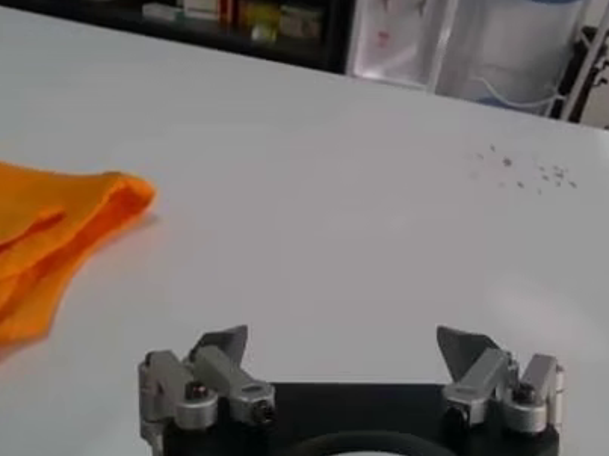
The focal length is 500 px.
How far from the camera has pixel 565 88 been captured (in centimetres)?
171.3

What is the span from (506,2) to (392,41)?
49.6 cm

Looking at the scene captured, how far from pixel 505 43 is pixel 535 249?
5.267ft

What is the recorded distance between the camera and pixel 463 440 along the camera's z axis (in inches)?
5.47

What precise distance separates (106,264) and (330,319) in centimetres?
16.5

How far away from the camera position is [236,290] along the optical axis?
35.1 cm

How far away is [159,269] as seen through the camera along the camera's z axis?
36.0cm

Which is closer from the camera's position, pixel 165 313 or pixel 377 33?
pixel 165 313

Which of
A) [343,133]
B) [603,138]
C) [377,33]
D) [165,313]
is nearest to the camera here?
[165,313]

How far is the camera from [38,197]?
1.256ft

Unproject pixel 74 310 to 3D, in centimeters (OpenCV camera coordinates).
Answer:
(-14.8, 5.3, 32.5)

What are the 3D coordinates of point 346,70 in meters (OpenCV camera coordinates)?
(0.139, -0.514, 1.600)

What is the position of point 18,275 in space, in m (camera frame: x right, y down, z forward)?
(-0.186, 0.031, 0.328)

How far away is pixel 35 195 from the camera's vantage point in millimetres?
384

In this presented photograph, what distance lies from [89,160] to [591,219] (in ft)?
1.557

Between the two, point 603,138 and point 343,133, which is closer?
point 343,133

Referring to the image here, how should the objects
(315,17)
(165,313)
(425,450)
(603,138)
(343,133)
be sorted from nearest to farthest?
(425,450)
(165,313)
(343,133)
(603,138)
(315,17)

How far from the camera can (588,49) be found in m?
1.455

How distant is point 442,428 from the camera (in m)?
0.142

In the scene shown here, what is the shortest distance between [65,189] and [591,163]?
538mm

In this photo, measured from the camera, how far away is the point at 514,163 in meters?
0.533

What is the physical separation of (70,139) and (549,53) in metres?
1.769

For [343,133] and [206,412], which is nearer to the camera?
[206,412]
